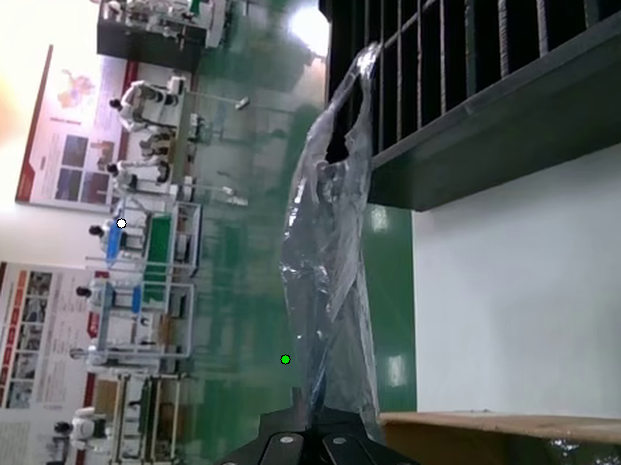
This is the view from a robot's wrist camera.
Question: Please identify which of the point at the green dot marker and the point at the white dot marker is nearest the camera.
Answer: point at the green dot marker

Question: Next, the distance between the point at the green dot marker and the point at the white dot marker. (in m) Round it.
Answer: 4.0

